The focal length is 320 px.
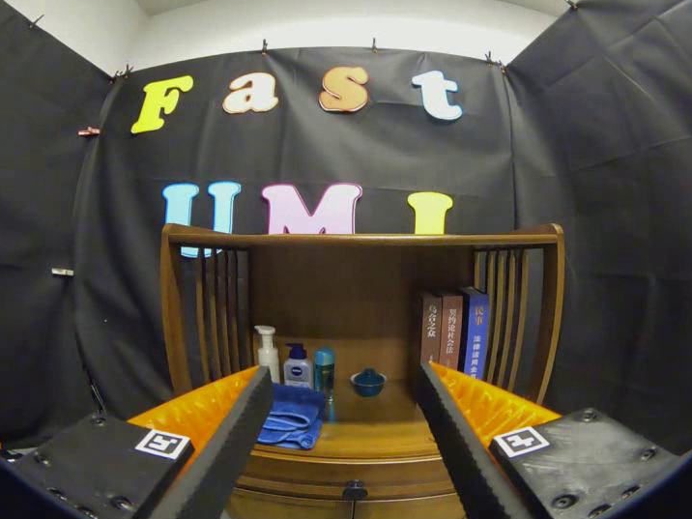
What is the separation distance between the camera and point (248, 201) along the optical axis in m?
1.089

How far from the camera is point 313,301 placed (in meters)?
0.747

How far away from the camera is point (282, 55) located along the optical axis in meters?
1.076

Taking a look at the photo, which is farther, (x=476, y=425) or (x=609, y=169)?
(x=609, y=169)

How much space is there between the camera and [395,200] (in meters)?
1.029

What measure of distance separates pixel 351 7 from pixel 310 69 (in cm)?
60.1

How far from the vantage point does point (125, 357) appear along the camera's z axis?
109.1 cm

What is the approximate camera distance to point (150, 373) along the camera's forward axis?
3.608ft

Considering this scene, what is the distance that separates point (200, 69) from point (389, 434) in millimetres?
1707

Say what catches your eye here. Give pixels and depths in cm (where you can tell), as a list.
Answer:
- small dark knob [355,489]
- brown wooden cabinet [359,418]: 53.8 cm

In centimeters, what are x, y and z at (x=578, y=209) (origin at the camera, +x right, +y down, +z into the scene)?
(77.3, -17.4, 83.1)

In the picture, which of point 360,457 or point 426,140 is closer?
point 360,457

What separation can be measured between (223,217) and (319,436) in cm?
91.1

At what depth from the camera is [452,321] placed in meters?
0.560

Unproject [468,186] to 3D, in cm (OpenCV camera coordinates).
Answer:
(42.3, -28.5, 100.8)

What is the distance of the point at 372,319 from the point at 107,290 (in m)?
1.141

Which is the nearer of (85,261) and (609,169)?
(609,169)

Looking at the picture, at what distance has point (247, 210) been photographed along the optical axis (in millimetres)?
1089
